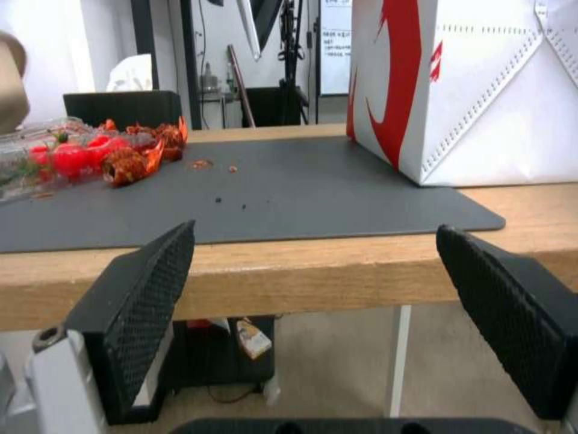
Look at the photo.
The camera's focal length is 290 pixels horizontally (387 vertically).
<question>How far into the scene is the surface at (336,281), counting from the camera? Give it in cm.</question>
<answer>about 16 centimeters</answer>
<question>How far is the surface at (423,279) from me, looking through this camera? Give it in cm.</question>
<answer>about 16 centimeters</answer>
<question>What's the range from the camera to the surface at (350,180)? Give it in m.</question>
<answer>about 0.29 meters</answer>
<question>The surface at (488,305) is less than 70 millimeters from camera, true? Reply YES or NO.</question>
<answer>NO</answer>
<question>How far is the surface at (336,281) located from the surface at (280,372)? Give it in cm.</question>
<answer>about 111 centimeters</answer>
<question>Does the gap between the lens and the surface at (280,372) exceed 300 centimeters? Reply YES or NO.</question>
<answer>NO</answer>
